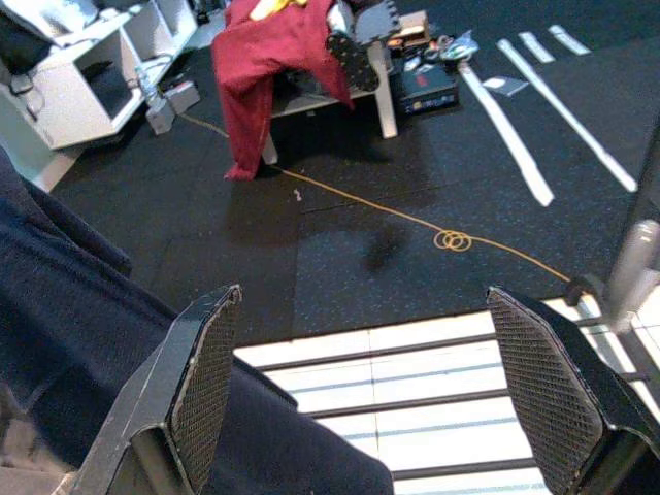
For this image, determine the depth of the spot at 372,80. Measure in centimeters.

109.2

What's the distance to the spot at 236,81 from the camera position in centimeters?

117.2

What is the depth value of the spot at 121,462 in centimeters?

6.2

Would you say the spot at 375,40 sits under 200 centimetres away from the camera?

yes

Which of the spot at 232,132 and the spot at 591,403 is the camera farther from?

spot at 232,132

Find the depth of the spot at 363,314. Measure in centimeters.

99.8

